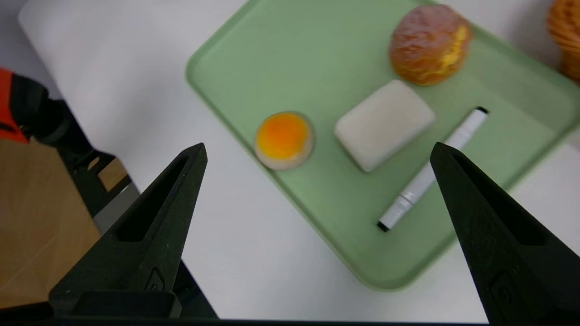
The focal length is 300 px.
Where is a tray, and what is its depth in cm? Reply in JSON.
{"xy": [292, 58], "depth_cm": 36.8}
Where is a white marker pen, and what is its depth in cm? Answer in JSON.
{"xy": [413, 191], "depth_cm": 27.6}
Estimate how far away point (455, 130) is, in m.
0.286
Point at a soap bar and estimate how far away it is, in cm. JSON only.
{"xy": [391, 117], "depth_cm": 28.8}
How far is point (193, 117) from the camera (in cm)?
38.9
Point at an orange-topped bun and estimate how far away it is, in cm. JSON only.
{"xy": [432, 35], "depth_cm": 26.8}
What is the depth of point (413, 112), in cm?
28.4
